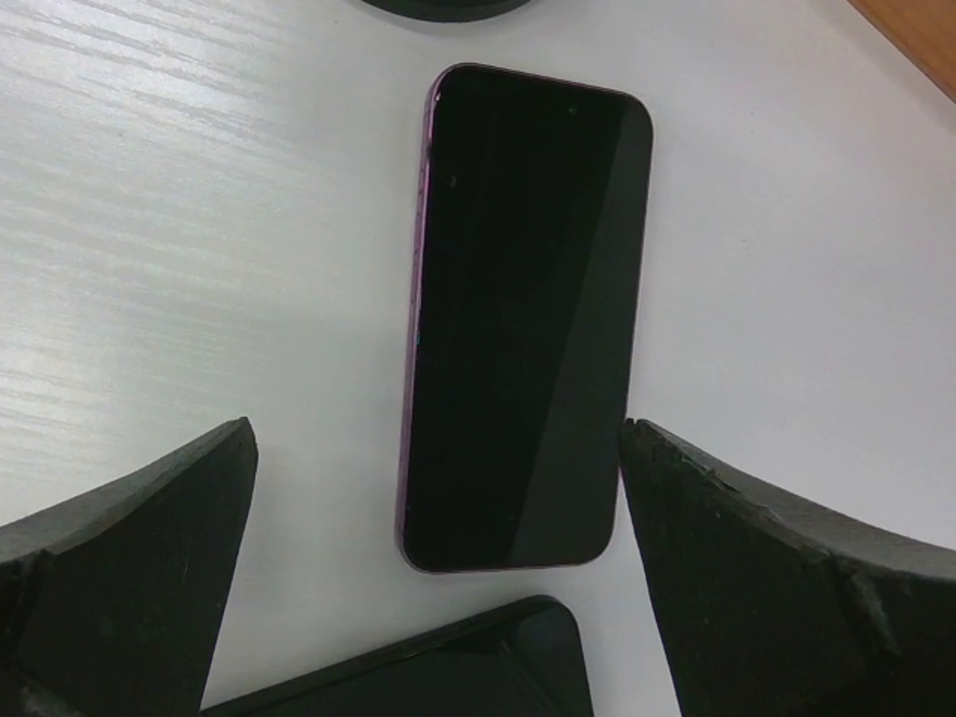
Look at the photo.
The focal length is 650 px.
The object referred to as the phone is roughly 5.7 in long.
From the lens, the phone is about 7.5 in away.
